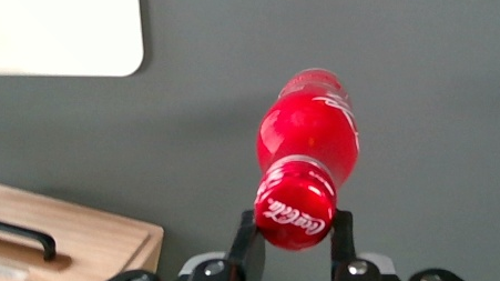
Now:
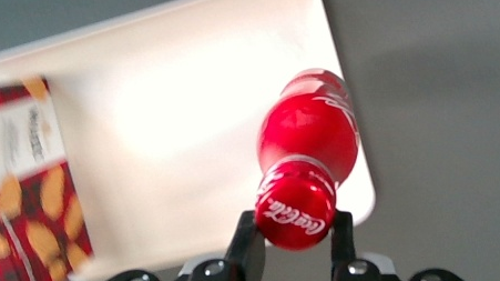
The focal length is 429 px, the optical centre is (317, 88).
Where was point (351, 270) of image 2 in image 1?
on the gripper
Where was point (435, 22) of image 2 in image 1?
out of view
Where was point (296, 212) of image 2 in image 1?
moved
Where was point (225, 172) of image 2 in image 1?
[36, 11]
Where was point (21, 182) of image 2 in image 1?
out of view
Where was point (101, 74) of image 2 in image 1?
out of view
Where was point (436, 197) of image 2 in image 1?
[191, 72]
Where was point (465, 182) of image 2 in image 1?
[213, 67]
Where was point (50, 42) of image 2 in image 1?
out of view
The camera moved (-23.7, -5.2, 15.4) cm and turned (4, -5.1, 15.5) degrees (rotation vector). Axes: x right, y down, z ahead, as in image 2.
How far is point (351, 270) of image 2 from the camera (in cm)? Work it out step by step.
Same point in image 1: it moves with the camera, so can't triangulate
Depth ≈ 10.7 cm
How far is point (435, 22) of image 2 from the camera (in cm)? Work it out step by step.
Same point in image 1: out of view, so can't triangulate
Depth ≈ 41.0 cm
